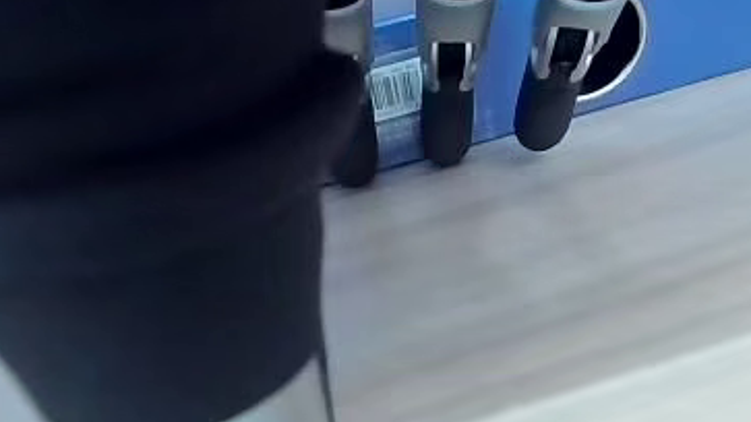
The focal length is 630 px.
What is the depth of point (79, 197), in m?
0.04
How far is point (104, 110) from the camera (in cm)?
4.3
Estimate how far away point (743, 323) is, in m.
0.11
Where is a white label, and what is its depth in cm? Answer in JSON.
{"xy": [394, 83], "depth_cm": 17.8}
